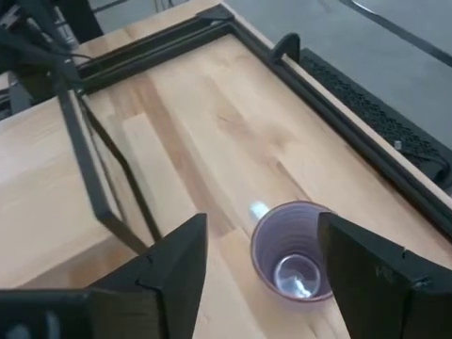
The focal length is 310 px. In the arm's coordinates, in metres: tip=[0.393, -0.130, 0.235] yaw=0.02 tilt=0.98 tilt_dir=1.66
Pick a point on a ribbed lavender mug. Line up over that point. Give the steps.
Ribbed lavender mug: pixel (285, 252)
Spot straight below the gripper: (267, 329)
Offset right in the picture ~ 0.023 m
Offset up in the picture ~ 0.072 m
Picture right, in the arm's axes = (cos(yaw), sin(yaw)) = (cos(0.02), sin(0.02)) = (1.000, 0.020)
Picture up, in the arm's axes = (-sin(yaw), cos(yaw)) = (-0.020, 1.000)
Move = offset right * picture right + offset up * picture up = 0.023 * (1.000, 0.020) + 0.072 * (-0.020, 1.000) = (0.022, 0.072) m
Target = tip + move = (0.393, -0.130) + (0.022, 0.072) = (0.415, -0.058) m
Length of the move = sqrt(0.022**2 + 0.072**2) = 0.075 m
Lined up to begin with (within 0.02 m)? 0.075 >= 0.02, so no
